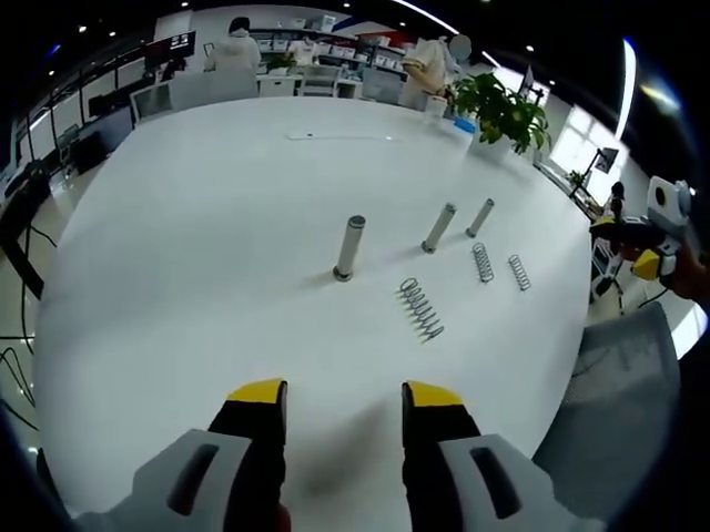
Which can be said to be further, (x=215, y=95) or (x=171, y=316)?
(x=215, y=95)

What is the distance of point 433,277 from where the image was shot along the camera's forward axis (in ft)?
0.71

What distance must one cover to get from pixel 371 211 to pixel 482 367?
8.00 inches

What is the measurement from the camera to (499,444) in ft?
0.16

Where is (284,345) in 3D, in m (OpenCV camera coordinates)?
(-0.043, 0.046, 0.150)

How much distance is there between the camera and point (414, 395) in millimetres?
92

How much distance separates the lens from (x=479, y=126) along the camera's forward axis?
562mm

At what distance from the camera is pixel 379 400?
13.7 cm

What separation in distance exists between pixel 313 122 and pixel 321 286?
0.50m

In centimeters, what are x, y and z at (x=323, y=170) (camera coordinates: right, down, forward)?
(-3.6, -15.5, 31.3)

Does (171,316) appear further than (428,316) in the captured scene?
No

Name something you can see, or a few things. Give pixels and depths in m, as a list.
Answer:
- pins (350,245): 0.162 m

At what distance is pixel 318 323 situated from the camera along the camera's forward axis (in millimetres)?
165

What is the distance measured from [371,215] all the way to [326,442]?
227mm

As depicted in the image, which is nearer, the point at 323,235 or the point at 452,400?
the point at 452,400

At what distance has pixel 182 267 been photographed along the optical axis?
0.553ft

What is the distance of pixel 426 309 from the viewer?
190 mm

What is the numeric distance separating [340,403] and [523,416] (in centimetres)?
16.5
